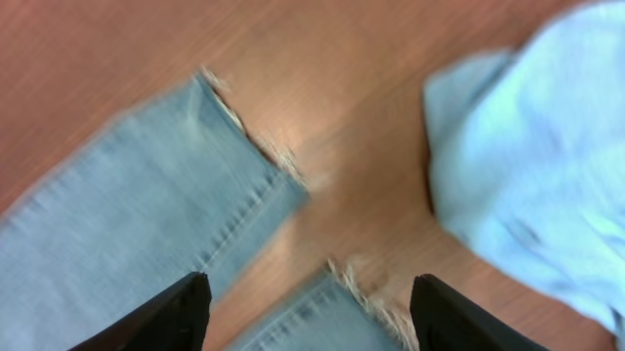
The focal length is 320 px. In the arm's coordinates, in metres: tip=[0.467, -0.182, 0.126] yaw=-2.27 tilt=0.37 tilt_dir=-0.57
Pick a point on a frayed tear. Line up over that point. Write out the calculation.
Frayed tear: pixel (394, 318)
Where the gripper would land: (319, 210)
Offset right in the picture ~ 0.054 m
Offset up in the picture ~ -0.078 m
Picture right, in the arm's axes = (cos(yaw), sin(yaw)) = (cos(-2.27), sin(-2.27)) = (-0.644, -0.765)
Picture up, in the arm's axes = (-sin(yaw), cos(yaw)) = (0.765, -0.644)
Move = offset right * picture right + offset up * picture up = 0.054 * (-0.644, -0.765) + (-0.078) * (0.765, -0.644) = (-0.094, 0.009) m
New position = tip + move = (0.467, -0.182) + (-0.094, 0.009) = (0.373, -0.173) m
Distance to move = sqrt((-0.094)**2 + 0.009**2) = 0.094 m
Lined up before moving (within 0.02 m)? 0.094 >= 0.02, so no
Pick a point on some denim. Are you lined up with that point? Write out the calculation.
Denim: pixel (163, 205)
Where the gripper would land: (319, 210)
Offset right in the picture ~ -0.118 m
Offset up in the picture ~ 0.002 m
Picture right, in the arm's axes = (cos(yaw), sin(yaw)) = (cos(-2.27), sin(-2.27)) = (-0.644, -0.765)
Picture up, in the arm's axes = (-sin(yaw), cos(yaw)) = (0.765, -0.644)
Move = offset right * picture right + offset up * picture up = -0.118 * (-0.644, -0.765) + 0.002 * (0.765, -0.644) = (0.078, 0.089) m
New position = tip + move = (0.467, -0.182) + (0.078, 0.089) = (0.545, -0.093) m
Distance to move = sqrt(0.078**2 + 0.089**2) = 0.118 m
Lined up (within 0.02 m)? 0.118 >= 0.02, so no
